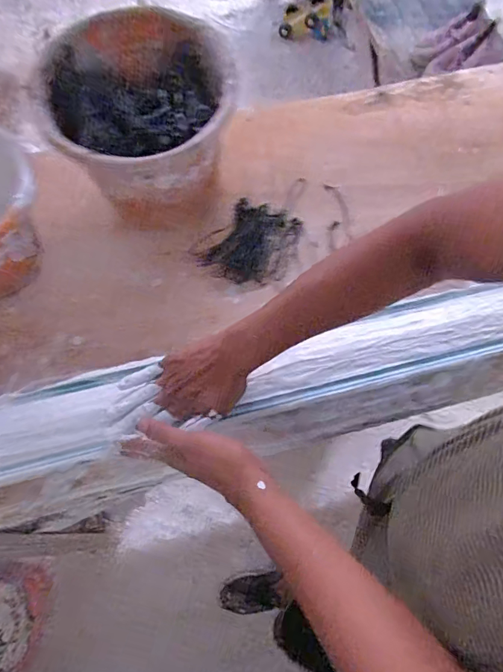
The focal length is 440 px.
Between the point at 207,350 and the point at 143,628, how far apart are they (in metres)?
1.145

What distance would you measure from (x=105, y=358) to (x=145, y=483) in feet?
0.635

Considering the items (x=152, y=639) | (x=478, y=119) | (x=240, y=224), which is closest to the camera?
(x=240, y=224)

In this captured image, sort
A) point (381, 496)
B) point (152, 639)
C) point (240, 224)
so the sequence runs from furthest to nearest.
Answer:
point (152, 639)
point (240, 224)
point (381, 496)

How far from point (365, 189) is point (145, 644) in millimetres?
1353

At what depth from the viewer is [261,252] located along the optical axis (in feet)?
2.347

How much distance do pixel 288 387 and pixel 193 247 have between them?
0.290 meters

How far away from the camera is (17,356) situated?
66.6cm

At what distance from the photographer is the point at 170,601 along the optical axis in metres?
1.286

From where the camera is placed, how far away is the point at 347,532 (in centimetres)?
133.2

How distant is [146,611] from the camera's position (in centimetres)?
125.9

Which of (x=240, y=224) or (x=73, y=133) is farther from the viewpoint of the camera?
(x=240, y=224)

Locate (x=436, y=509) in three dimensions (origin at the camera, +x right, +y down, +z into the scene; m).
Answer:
(0.170, 0.160, 0.385)

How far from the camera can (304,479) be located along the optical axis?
4.506ft

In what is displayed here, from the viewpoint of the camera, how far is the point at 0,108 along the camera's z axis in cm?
200.1

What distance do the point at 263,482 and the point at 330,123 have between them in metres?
0.695

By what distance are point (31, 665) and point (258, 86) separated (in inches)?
89.40

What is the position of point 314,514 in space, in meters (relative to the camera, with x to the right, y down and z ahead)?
(0.202, 0.572, 1.356)

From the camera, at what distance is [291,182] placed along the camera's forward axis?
784 mm

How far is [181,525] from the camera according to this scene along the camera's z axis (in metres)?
1.319

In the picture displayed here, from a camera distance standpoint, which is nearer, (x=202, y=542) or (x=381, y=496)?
(x=381, y=496)

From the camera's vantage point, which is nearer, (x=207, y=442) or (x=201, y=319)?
(x=207, y=442)

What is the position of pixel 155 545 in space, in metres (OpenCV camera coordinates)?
(-0.291, 0.637, 1.296)
